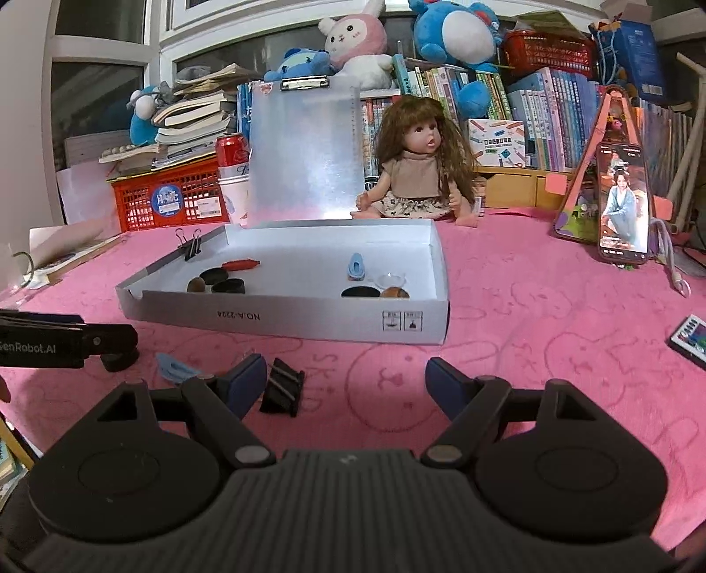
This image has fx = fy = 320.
<question>quick q: pixel <382, 104> farther from cam than pixel <149, 66>? Write 1 for yes and 0 for no.</question>
<answer>0</answer>
<question>Now find how far pixel <444, 335> is from pixel <396, 20>.</question>
<answer>~830 millimetres.</answer>
<question>Give the depth of pixel <366, 38> relative to the camera.</question>
<answer>~587 millimetres.</answer>
<question>Note to self: check how much farther pixel <501, 204> is from the camera than pixel <444, 335>.</question>
<answer>~376 millimetres.</answer>
<question>How do pixel <593, 272> and pixel <396, 20> compare, which is closer to the camera?</question>
<answer>Pixel <593, 272>.</answer>
<question>Please give distance of pixel <149, 66> from pixel <593, 272>.</question>
<answer>~1206 millimetres.</answer>
